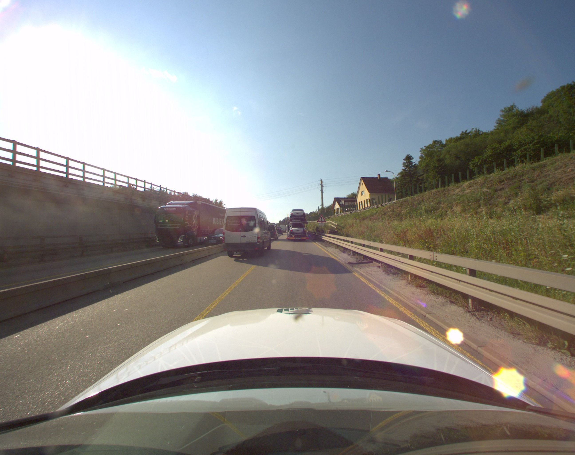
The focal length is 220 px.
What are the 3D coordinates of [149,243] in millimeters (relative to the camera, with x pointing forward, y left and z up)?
(19077, 12601, -1510)

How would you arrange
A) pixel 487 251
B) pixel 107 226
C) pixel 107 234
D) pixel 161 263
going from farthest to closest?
1. pixel 107 226
2. pixel 107 234
3. pixel 161 263
4. pixel 487 251

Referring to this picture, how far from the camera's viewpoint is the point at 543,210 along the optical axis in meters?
9.91

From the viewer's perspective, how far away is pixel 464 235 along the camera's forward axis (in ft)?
27.4

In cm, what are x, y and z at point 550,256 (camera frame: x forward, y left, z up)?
(525, -631, -72)

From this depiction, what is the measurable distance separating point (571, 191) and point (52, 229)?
93.9 ft

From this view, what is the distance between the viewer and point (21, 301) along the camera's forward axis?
3.93 metres

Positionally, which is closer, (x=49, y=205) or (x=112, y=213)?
(x=49, y=205)

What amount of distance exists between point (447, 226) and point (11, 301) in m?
13.4

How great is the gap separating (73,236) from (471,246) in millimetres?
21794

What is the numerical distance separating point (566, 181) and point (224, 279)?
16.3 meters

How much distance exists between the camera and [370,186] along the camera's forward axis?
57735 millimetres

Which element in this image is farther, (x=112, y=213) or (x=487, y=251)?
(x=112, y=213)

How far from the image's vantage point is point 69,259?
11.5 m

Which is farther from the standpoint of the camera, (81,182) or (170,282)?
(81,182)

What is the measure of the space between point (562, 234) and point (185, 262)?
12.7 meters

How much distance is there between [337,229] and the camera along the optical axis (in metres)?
28.5

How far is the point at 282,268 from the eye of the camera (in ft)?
26.2

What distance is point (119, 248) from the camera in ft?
59.8

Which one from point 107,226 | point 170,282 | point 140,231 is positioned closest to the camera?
point 170,282

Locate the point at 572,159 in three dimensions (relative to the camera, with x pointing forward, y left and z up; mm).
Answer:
(11308, -14764, 3471)

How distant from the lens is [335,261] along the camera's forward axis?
31.6 ft

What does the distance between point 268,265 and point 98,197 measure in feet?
54.9
